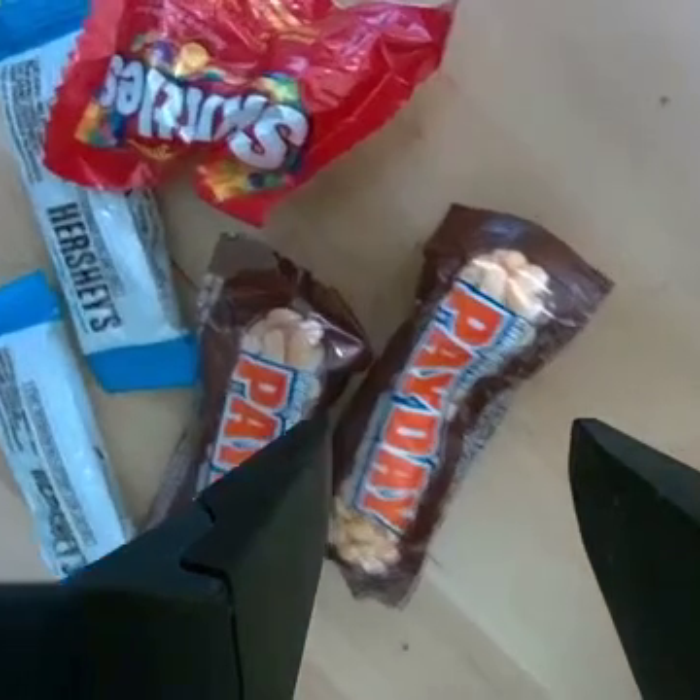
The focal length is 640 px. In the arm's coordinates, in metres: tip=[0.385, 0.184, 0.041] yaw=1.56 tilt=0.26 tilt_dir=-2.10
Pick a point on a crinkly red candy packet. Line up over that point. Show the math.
Crinkly red candy packet: pixel (240, 86)
Going straight down, the gripper lands at: (487, 401)
Offset right in the image: about -0.049 m
Offset up in the image: about 0.063 m
Image right, in the arm's axes = (cos(yaw), sin(yaw)) = (cos(1.56), sin(1.56)) = (0.011, 1.000)
Image up, in the arm's axes = (-sin(yaw), cos(yaw)) = (-1.000, 0.011)
Move = offset right * image right + offset up * image up = -0.049 * (0.011, 1.000) + 0.063 * (-1.000, 0.011) = (-0.064, -0.048) m
New position = tip + move = (0.385, 0.184) + (-0.064, -0.048) = (0.321, 0.136) m
Length of the move = sqrt((-0.064)^2 + (-0.048)^2) = 0.080 m
Already lined up (within 0.02 m)? 0.080 >= 0.02, so no
